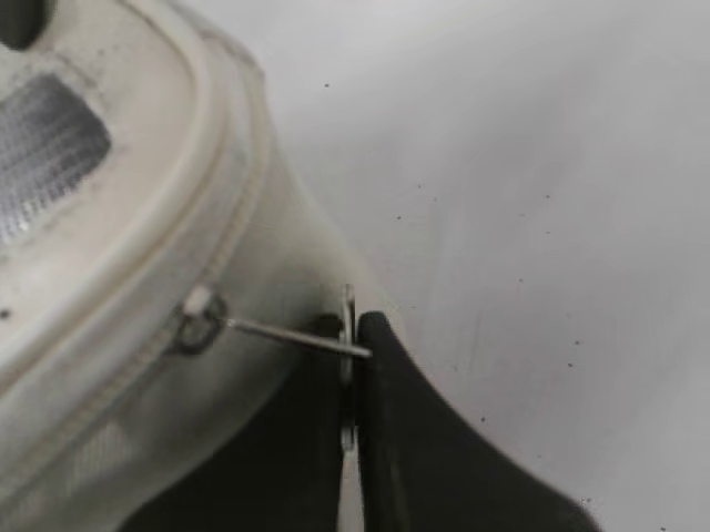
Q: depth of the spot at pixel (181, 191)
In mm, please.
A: 68 millimeters
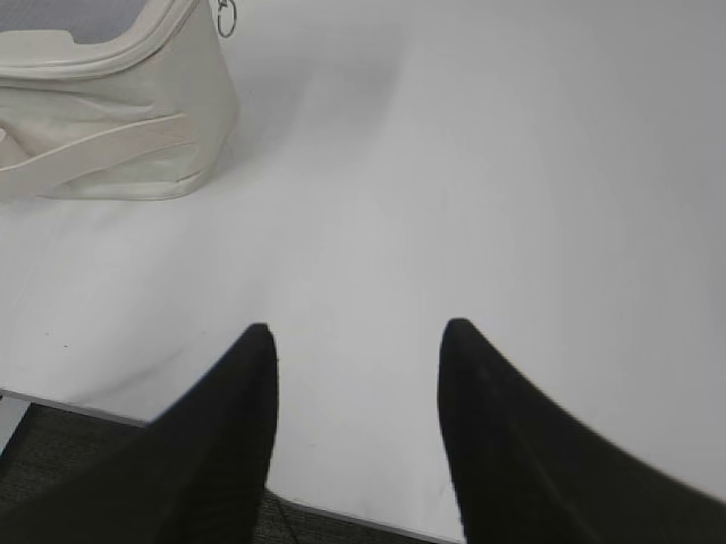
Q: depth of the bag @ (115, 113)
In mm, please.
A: 389 millimeters
